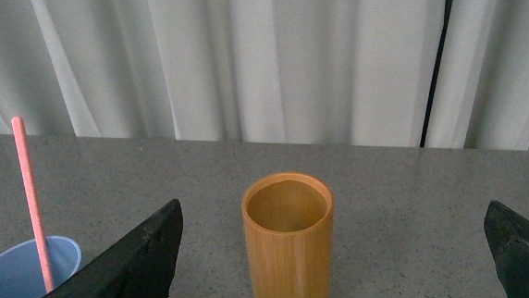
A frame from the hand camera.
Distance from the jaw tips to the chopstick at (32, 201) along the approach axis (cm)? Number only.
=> 16
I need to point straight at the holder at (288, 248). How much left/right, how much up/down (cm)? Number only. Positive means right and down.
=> (-2, 16)
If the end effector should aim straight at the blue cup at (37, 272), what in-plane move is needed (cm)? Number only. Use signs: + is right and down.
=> (-24, 21)
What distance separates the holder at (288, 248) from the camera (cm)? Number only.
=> 30
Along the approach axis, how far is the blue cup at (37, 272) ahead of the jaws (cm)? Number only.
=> 14
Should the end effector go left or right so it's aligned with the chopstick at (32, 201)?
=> left
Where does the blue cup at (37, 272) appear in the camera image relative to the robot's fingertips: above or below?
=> below
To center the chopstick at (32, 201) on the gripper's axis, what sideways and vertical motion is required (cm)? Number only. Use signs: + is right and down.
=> (-24, 14)
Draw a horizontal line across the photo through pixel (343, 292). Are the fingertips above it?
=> yes
